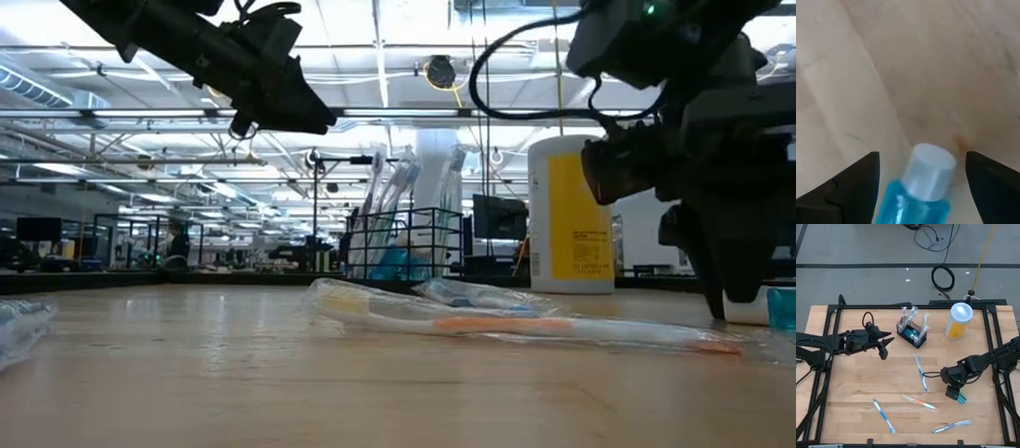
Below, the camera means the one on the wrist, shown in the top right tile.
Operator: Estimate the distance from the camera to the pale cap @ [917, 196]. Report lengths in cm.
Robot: 11.4
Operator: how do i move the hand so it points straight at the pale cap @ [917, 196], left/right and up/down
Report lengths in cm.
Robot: 0.2 to the left / 2.1 down
